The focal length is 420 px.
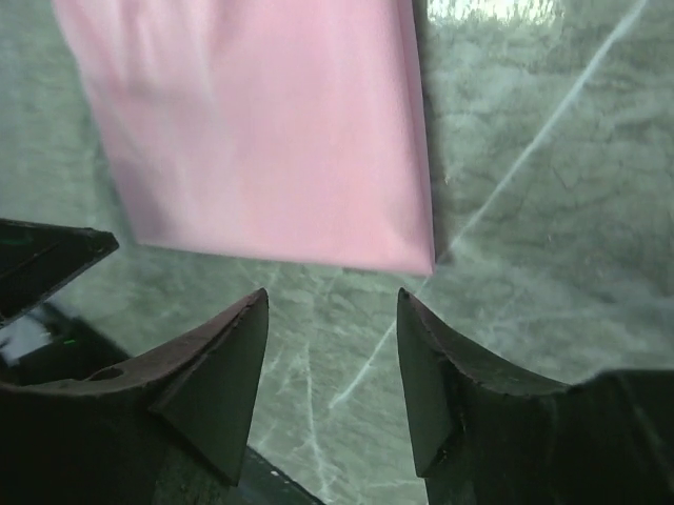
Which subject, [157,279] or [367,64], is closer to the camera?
[367,64]

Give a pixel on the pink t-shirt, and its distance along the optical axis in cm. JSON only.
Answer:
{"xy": [263, 126], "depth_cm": 21.2}

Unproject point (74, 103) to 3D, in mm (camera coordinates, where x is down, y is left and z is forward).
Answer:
(-117, 216, 327)

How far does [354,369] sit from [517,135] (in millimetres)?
158

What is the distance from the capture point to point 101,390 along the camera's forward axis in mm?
61

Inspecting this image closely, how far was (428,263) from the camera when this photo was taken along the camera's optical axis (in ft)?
0.603

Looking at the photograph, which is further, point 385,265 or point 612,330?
point 385,265

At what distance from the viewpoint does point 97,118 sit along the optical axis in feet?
0.919

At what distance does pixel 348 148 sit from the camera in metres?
0.187

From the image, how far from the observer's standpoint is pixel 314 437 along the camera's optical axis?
294 mm

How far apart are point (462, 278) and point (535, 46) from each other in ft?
0.308

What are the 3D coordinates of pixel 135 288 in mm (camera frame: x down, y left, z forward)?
(35, 193, 379)

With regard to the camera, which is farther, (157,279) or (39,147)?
(39,147)

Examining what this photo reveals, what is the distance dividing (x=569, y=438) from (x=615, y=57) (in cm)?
13.3

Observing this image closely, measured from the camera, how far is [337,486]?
0.300 metres

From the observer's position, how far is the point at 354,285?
0.730 ft

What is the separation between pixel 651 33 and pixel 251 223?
0.190 m

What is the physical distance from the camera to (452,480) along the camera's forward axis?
0.073 meters
